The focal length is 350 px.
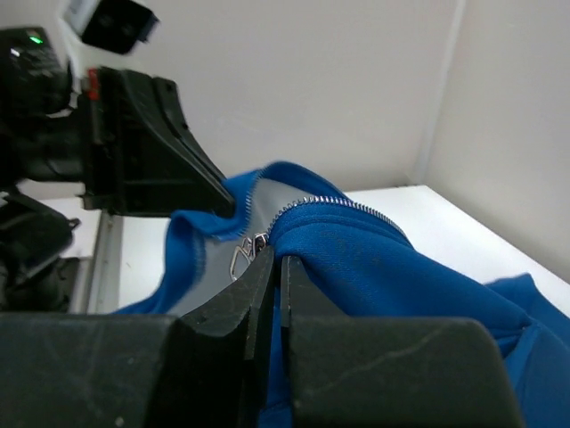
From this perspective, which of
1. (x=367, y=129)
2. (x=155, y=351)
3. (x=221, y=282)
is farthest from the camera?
(x=367, y=129)

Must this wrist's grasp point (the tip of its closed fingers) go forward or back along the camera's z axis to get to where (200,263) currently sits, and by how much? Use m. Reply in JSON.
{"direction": "forward", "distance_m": 0.071}

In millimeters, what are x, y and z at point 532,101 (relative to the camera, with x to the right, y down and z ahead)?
(433, -199, 625)

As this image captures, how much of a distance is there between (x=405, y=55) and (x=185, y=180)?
680 mm

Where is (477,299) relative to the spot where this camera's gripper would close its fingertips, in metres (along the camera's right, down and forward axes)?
(0.090, 0.021, 0.008)

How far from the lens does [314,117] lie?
74.8 cm

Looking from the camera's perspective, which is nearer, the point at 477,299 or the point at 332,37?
the point at 477,299

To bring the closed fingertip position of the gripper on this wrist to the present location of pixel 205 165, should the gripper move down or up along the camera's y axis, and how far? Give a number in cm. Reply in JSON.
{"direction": "up", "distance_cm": 5.1}

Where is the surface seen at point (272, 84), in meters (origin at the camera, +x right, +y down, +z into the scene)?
(-0.041, -0.248, 0.682)

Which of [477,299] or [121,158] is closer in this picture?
[477,299]

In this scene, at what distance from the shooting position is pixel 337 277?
0.460 feet

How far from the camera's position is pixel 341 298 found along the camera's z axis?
139 millimetres

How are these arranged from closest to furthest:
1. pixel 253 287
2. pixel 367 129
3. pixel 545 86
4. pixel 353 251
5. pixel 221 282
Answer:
1. pixel 253 287
2. pixel 353 251
3. pixel 221 282
4. pixel 545 86
5. pixel 367 129

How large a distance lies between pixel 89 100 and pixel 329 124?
23.35 inches

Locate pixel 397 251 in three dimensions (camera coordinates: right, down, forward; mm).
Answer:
(46, 18, 152)

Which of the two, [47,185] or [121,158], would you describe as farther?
[47,185]

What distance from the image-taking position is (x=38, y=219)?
1.195 feet

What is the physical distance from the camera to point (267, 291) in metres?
0.101

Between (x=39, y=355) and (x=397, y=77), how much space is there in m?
0.840

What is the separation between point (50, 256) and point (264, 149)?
1.505 feet

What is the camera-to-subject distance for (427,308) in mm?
150

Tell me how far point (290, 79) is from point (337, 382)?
71.6 cm

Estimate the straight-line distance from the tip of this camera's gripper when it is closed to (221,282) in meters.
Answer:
0.080

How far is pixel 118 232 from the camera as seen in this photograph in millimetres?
599

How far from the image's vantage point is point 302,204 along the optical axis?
0.160 metres

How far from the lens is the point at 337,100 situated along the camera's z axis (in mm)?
746
